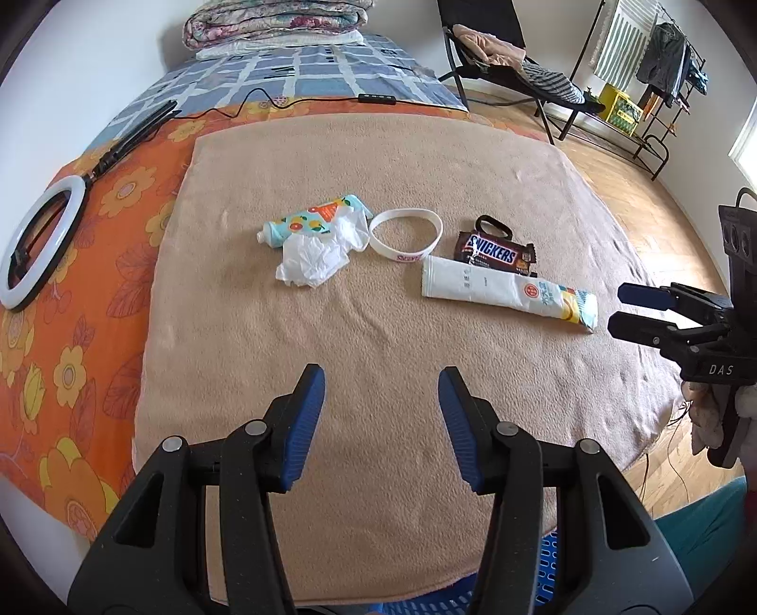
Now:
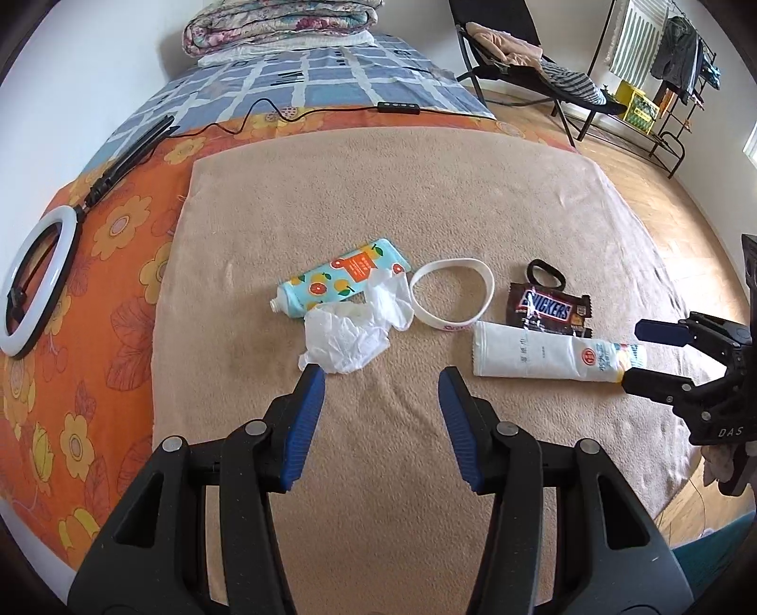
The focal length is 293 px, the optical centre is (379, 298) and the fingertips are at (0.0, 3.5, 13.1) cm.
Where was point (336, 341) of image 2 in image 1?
[306, 254]
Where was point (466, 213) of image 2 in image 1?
[424, 179]
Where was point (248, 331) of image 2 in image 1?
[237, 259]
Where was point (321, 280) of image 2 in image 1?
[299, 221]
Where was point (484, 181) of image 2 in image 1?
[445, 157]
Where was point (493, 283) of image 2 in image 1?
[442, 228]
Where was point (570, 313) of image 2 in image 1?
[516, 258]
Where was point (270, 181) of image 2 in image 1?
[262, 152]
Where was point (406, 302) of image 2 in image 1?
[364, 232]
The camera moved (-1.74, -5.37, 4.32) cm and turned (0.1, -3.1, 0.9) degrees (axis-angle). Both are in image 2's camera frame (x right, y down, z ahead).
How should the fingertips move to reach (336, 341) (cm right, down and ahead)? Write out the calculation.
In image 1: (306, 254)
Lens distortion: small
Corrected for the turn = (306, 254) rotated by (-0.1, 3.1, -0.9) degrees = (322, 256)
Disparity in y = 256 − 341 = -85 px
Pixels from centre = 256 − 298 = -42 px
Depth = (focal length × move down − pixels from centre × move ahead) ÷ disparity = (293 × (-5.37) − (-42) × 4.32) ÷ (-85) = (-1573.41 − (-181.44)) ÷ (-85) = -1391.97 ÷ (-85) = 16.4 cm
Right of the camera = (x − centre x) × depth ÷ focal length = (336 − 379) × 16.4 ÷ 293 = -2.4 cm
Down from the camera = (y − centre y) × depth ÷ focal length = (341 − 298) × 16.4 ÷ 293 = 2.4 cm
Offset = (right, down, depth) − fingertips = (-2.4, 2.4, 16.4) − (0.0, 3.5, 13.1) = (-2.4, -1.1, 3.3) cm
Between the fingers? no
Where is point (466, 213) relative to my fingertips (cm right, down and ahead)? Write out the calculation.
In image 1: (424, 179)
Lens distortion: too large to triangulate
Depth by eye ≈ 26.4 cm
Right of the camera ≈ 8.3 cm
Down from the camera ≈ -8.2 cm
Offset = (right, down, depth) − fingertips = (8.3, -8.2, 26.4) − (0.0, 3.5, 13.1) = (8.3, -11.7, 13.3) cm
Between the fingers? no
